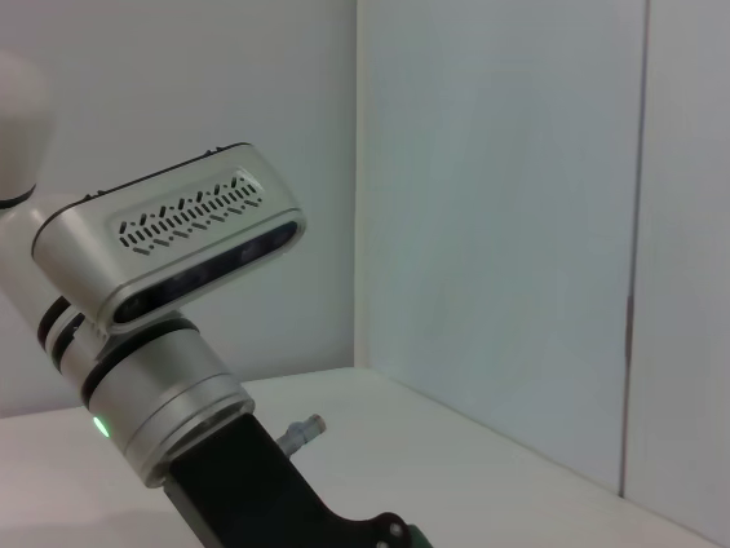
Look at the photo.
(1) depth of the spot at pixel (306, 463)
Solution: I'd say 0.638 meters.
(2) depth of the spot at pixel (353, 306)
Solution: I'd say 0.889 meters.
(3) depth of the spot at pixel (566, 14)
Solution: I'd say 0.583 meters.
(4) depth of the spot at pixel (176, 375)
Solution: I'd say 0.317 meters.
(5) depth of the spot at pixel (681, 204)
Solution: I'd say 0.516 meters.
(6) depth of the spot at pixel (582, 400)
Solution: I'd say 0.615 meters.
